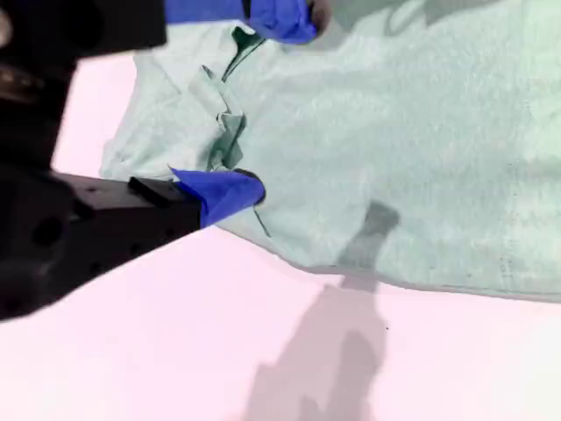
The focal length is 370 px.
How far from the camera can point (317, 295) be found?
0.175 m

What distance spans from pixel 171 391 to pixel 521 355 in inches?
7.13

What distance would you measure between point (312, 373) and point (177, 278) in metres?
0.116

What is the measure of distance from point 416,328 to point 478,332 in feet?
0.070

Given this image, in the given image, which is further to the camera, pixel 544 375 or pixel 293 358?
pixel 293 358

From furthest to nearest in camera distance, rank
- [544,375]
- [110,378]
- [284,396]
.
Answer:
[110,378] > [284,396] > [544,375]

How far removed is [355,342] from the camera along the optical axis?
0.521 ft

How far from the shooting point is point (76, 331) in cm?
29.2

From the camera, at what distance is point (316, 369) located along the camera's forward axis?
0.544 ft

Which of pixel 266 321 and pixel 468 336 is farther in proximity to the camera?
pixel 266 321

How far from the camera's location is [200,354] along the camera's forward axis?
211mm

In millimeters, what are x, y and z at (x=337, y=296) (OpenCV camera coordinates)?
(17, 46, 169)

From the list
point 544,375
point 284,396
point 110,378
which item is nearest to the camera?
point 544,375

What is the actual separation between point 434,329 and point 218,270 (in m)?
0.125

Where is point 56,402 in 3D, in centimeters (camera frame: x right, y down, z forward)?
(-17.6, 15.9, 28.1)

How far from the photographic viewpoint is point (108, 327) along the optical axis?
26.9 cm

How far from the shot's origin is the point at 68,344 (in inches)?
11.57

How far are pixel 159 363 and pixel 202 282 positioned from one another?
0.190ft

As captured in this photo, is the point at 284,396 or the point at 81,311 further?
the point at 81,311

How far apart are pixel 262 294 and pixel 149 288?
0.101 metres

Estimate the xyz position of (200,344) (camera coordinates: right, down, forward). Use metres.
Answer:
(-0.056, 0.087, 0.213)

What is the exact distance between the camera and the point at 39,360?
31.4cm

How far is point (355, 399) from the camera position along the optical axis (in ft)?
0.500
